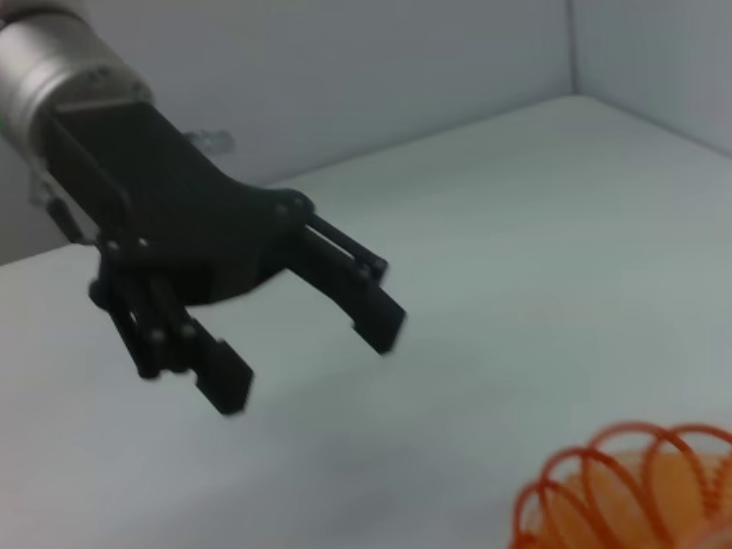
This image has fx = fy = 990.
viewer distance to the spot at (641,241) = 0.597 metres
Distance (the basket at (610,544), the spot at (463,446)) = 0.104 metres
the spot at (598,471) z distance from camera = 0.395 metres
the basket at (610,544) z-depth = 0.365 metres
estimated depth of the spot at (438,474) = 0.441 metres
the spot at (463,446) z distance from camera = 0.456 metres
